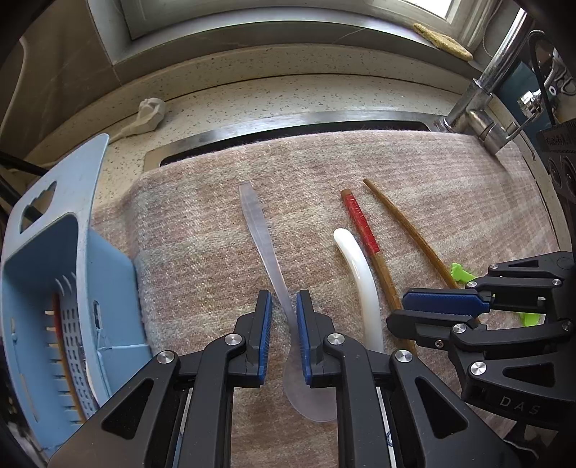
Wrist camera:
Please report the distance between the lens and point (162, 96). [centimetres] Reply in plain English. The distance between the lens and point (162, 96) is 21.6 cm.
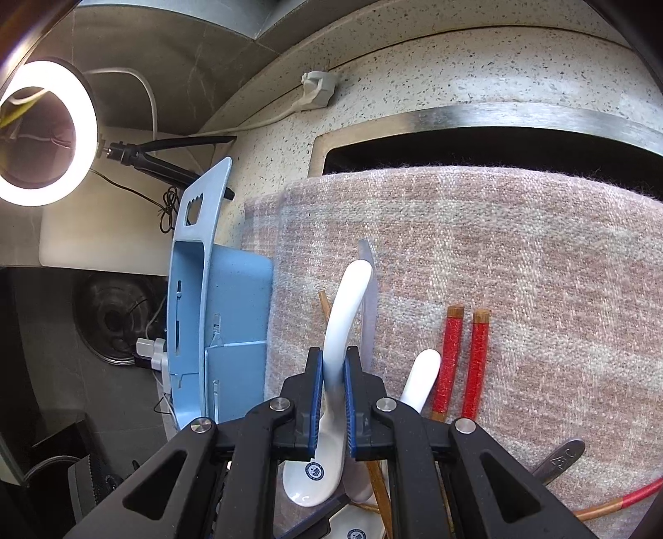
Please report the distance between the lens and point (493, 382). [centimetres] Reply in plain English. The distance between the lens and point (493, 382) is 8.6 cm.
